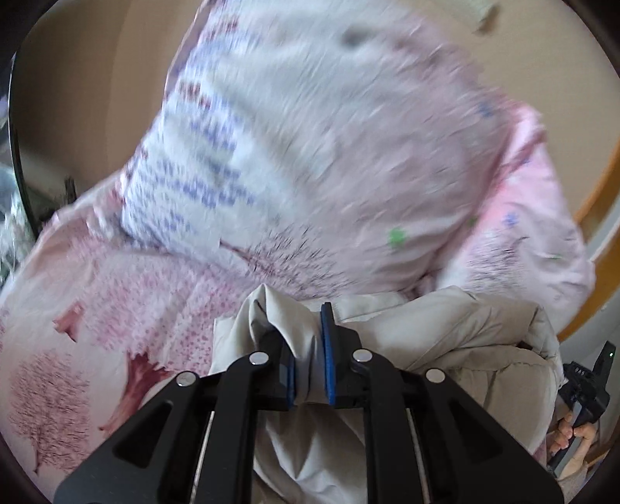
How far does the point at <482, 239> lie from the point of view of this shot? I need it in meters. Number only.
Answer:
0.299
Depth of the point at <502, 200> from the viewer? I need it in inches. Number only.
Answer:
10.7
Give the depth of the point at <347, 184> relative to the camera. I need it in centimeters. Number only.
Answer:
21.4
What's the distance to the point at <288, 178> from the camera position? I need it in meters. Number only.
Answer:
0.205
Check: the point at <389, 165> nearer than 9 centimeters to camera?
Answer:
no
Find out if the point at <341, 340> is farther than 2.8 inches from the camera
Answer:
yes
